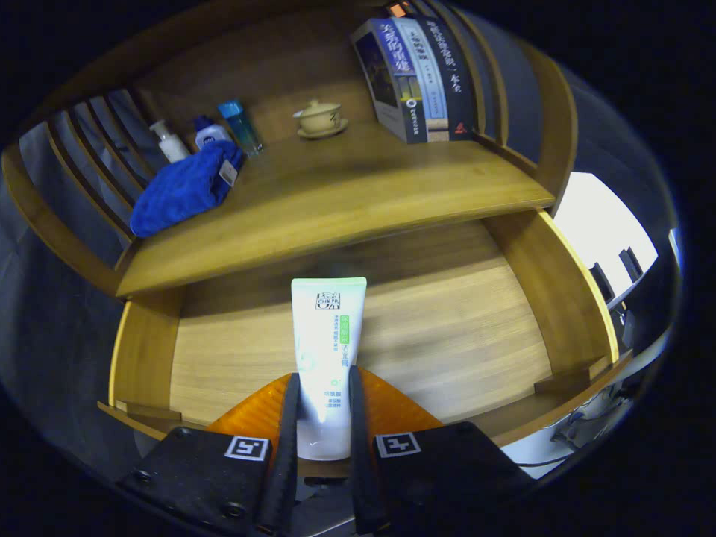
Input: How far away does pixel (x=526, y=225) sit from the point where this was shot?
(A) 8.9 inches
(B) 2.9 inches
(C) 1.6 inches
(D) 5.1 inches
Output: A
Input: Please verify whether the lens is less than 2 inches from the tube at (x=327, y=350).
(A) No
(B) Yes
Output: A
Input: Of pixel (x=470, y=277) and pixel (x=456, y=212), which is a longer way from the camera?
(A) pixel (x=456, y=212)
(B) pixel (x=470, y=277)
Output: B
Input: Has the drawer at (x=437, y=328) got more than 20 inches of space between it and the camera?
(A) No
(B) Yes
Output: A
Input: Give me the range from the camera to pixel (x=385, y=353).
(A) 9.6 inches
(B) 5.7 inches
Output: A
